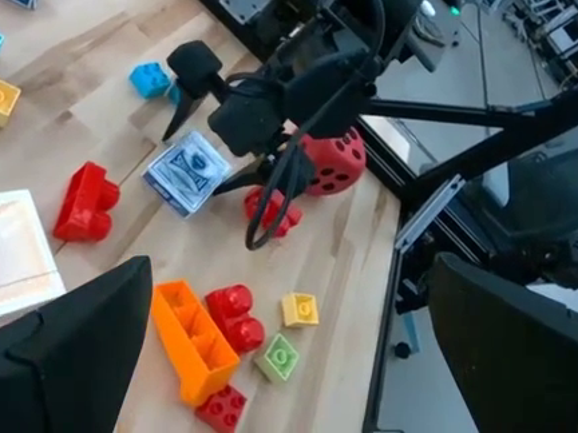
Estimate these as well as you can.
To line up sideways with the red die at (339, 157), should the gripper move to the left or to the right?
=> right
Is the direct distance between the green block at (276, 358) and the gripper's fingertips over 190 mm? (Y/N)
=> Y
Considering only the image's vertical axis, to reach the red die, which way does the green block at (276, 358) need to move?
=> up
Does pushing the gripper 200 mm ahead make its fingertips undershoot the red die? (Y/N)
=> Y
